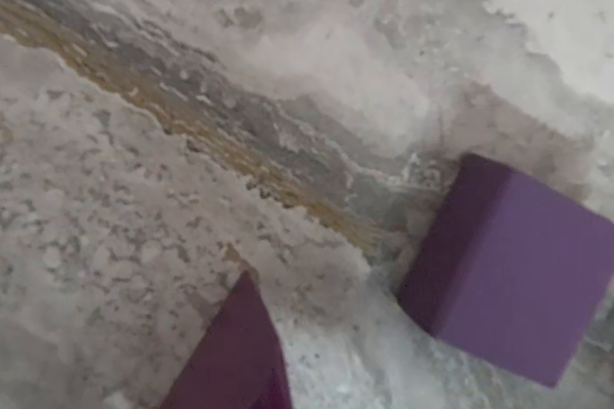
[INFO] the cube at x=512, y=270 camera range: 10 centimeters
[INFO] the cube at x=512, y=270 measured width: 3 centimeters
